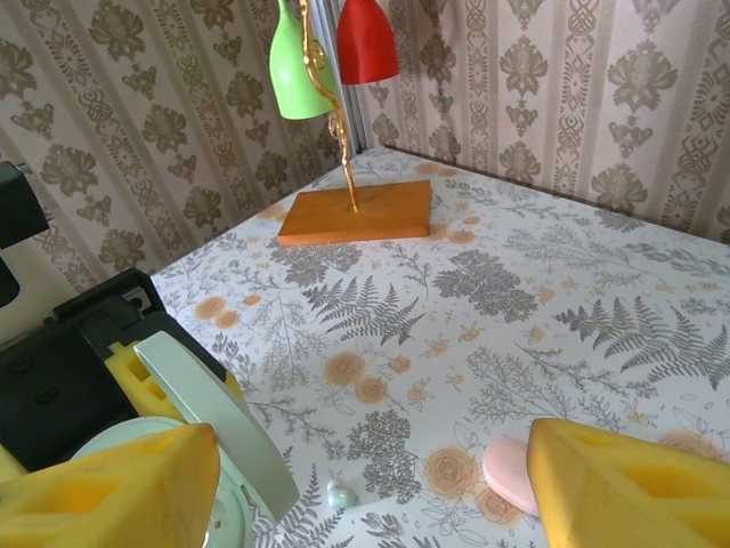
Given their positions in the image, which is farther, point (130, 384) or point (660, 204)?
point (660, 204)

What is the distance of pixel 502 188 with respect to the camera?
648 mm

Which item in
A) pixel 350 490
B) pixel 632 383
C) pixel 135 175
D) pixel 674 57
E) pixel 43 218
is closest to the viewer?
pixel 43 218

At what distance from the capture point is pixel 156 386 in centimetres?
13.9

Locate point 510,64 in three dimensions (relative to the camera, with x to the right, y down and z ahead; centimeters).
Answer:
(18.5, -27.2, 57.6)

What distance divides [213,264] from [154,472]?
0.603 meters

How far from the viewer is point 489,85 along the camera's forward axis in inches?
24.24

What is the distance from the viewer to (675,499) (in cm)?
6.0

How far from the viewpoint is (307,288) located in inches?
22.00

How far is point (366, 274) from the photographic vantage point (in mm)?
557

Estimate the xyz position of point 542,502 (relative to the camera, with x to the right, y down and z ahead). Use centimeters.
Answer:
(3.5, 4.5, 8.8)

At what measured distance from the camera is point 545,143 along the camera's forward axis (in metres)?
0.598

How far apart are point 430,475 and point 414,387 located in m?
0.085

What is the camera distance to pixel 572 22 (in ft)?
1.619

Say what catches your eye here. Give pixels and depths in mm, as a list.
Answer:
- desk [513, 285]: 493 mm

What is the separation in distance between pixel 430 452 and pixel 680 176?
0.414 meters

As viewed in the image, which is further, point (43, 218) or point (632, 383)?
point (632, 383)

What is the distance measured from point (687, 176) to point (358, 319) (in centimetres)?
39.8
